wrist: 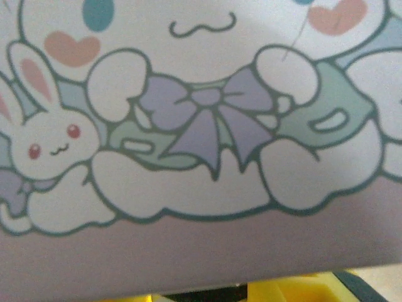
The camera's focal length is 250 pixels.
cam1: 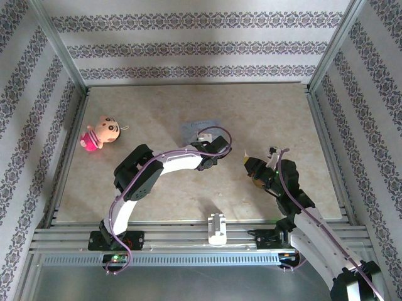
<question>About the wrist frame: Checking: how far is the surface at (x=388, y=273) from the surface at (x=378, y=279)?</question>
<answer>About 0.5 cm apart.</answer>
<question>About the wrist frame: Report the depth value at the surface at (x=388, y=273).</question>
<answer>Somewhere near 10.1 cm.</answer>
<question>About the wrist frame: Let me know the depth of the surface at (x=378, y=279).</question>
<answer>Looks like 10.0 cm.</answer>
